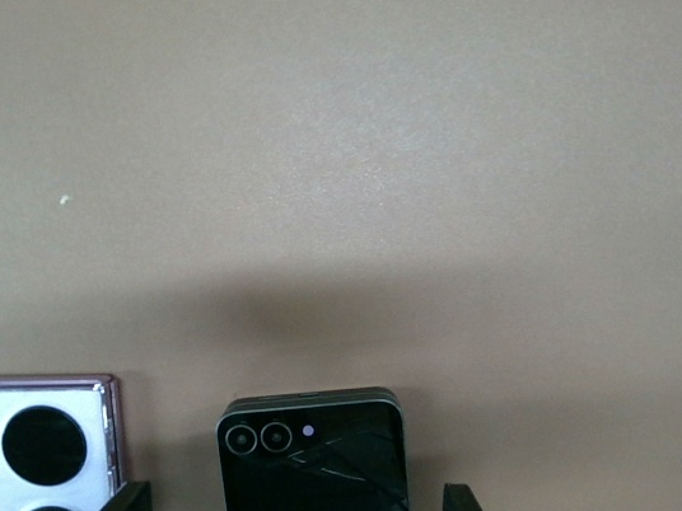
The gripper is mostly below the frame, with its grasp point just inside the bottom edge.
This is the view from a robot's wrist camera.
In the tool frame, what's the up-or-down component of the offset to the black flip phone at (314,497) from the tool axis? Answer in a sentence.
Shift 13 mm down to line up.
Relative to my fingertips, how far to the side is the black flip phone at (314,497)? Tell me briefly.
Maybe 5 mm right.
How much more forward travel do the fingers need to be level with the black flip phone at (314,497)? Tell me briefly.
Still 25 mm.
